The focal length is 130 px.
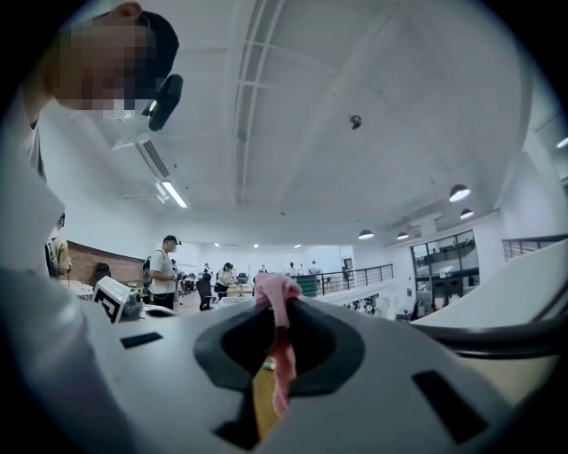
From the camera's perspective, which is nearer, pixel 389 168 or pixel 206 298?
pixel 206 298

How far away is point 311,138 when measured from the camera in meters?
2.335

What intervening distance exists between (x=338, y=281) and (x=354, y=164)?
442.6 centimetres

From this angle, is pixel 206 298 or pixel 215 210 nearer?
pixel 206 298

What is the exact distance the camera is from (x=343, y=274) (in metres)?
5.213

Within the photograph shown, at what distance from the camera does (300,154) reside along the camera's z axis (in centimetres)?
272.9

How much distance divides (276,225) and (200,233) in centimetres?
264.7

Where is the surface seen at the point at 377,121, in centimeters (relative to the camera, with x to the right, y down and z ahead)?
(174.1, -202.7, 181.3)

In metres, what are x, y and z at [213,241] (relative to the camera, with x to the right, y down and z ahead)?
(-2.402, 0.406, 4.191)

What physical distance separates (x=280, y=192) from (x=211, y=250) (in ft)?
10.976

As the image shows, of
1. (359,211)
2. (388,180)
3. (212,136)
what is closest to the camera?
(212,136)

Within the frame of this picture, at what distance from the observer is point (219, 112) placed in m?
1.623

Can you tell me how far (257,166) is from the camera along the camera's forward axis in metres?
2.982

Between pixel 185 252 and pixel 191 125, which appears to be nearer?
pixel 191 125

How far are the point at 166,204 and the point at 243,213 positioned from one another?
271.6 centimetres

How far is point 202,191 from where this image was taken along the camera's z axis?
11.472 ft

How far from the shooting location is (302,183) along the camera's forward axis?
11.921 feet

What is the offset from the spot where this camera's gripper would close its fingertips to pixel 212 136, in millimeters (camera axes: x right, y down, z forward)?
(-1334, -1789, 1907)

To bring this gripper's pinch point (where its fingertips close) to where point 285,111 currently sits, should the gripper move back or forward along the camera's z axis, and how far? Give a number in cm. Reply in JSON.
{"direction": "forward", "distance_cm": 170.9}

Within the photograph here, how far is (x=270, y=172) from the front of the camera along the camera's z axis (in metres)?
3.212

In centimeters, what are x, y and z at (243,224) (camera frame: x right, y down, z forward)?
(-138.8, -16.0, 439.2)

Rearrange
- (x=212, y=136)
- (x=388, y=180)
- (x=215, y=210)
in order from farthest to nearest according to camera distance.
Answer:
(x=215, y=210) → (x=388, y=180) → (x=212, y=136)

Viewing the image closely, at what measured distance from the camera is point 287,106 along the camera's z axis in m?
1.741

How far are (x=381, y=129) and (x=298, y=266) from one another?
4.841 meters

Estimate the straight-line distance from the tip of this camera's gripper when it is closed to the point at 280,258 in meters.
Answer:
5.045

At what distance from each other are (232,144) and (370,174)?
346.5cm

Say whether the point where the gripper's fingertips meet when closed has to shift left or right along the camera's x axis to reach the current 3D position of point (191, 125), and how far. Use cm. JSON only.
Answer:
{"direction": "left", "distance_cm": 161.8}
